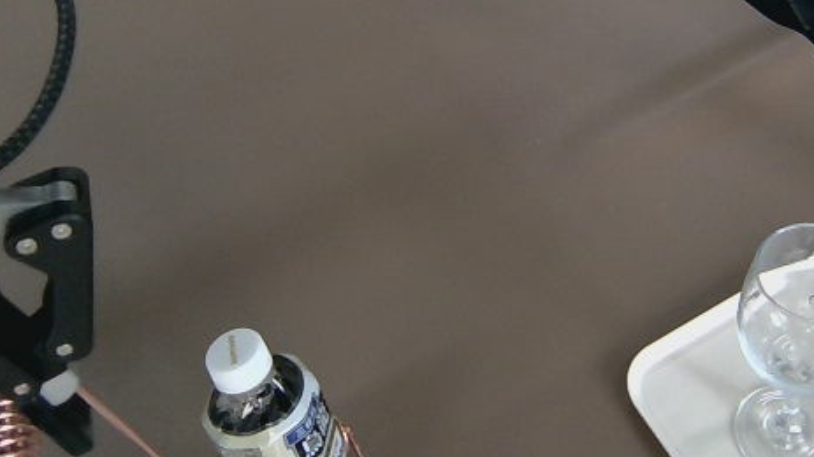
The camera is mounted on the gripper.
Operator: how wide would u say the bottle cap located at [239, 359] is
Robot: approx. 2.9cm
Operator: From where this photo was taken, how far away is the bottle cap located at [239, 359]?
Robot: approx. 42.1cm
